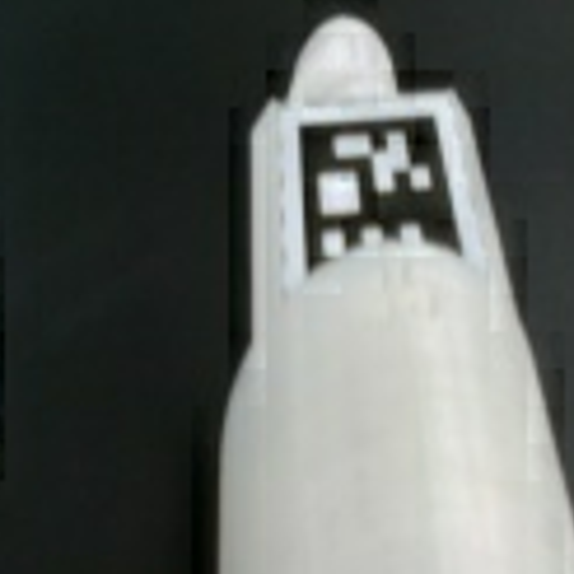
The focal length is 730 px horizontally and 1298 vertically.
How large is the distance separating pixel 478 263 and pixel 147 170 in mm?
81

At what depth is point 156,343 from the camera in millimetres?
132

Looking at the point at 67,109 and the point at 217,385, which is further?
the point at 67,109

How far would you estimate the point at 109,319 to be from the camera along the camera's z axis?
5.31 inches

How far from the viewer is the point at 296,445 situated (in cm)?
7.6

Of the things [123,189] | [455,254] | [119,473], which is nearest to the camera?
[455,254]

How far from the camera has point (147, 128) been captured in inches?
6.08

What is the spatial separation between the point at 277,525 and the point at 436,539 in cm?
1.6

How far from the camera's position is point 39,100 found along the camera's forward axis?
159 millimetres

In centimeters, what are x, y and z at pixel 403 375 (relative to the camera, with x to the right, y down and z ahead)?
(1.2, 0.5, 7.5)

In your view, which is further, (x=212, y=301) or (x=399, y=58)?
(x=399, y=58)

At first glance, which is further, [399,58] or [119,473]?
[399,58]

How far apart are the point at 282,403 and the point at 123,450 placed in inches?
2.03

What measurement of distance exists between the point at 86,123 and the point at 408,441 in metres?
0.103

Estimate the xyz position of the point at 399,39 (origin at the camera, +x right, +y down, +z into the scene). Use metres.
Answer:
(0.025, -0.031, 0.165)

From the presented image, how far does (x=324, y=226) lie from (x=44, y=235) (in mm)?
71

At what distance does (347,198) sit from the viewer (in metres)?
0.095

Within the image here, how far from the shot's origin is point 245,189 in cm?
14.7

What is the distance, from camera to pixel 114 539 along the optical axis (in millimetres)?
117

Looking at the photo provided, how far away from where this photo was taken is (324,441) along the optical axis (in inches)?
2.91

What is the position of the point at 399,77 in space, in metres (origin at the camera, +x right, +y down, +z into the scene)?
(0.024, -0.026, 0.160)

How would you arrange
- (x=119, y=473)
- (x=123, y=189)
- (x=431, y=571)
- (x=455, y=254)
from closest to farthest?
(x=431, y=571)
(x=455, y=254)
(x=119, y=473)
(x=123, y=189)
